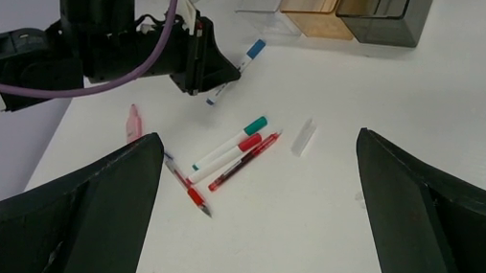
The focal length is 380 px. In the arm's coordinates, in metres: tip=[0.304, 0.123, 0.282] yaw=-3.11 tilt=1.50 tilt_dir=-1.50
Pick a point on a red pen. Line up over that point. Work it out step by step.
Red pen: at (271, 140)
Going straight down, the gripper lands at: (421, 257)
Error right in the image: about -0.143 m
Error up in the image: about 0.151 m
Image right, in the arm's axes = (cos(yaw), sin(yaw)) = (cos(-3.11), sin(-3.11)) = (-1.000, -0.032)
Image up, in the arm's axes = (-sin(yaw), cos(yaw)) = (0.032, -1.000)
Move = error right * image right + error up * image up = -0.143 * (-1.000, -0.032) + 0.151 * (0.032, -1.000) = (0.148, -0.146) m
Goal = tip + move = (0.304, 0.123) + (0.148, -0.146) = (0.452, -0.023) m
Length of the move = sqrt(0.148^2 + (-0.146)^2) = 0.208 m
Lined up to begin with (within 0.02 m)? 0.208 >= 0.02, so no
